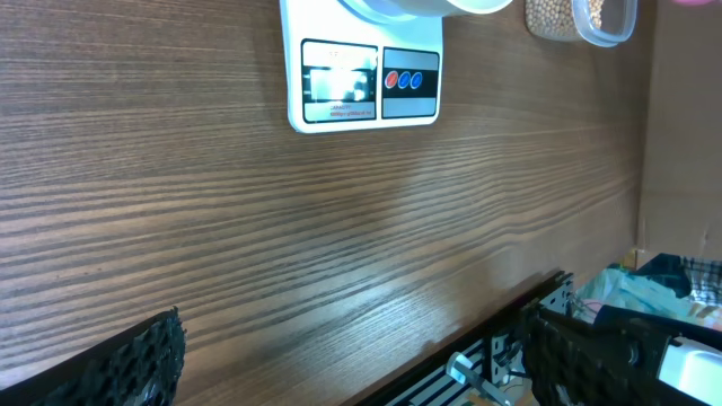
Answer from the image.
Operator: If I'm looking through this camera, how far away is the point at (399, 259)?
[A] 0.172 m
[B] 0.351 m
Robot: [B]
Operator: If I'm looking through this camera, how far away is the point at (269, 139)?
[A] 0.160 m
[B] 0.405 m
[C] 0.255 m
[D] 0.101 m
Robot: [C]
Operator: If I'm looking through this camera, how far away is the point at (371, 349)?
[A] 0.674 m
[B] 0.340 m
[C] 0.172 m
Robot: [B]
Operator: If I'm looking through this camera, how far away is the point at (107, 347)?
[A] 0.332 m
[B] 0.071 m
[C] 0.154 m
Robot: [B]
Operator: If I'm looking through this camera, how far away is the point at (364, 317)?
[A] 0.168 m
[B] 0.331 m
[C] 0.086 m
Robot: [B]
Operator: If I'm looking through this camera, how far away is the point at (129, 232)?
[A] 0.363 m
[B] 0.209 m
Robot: [B]
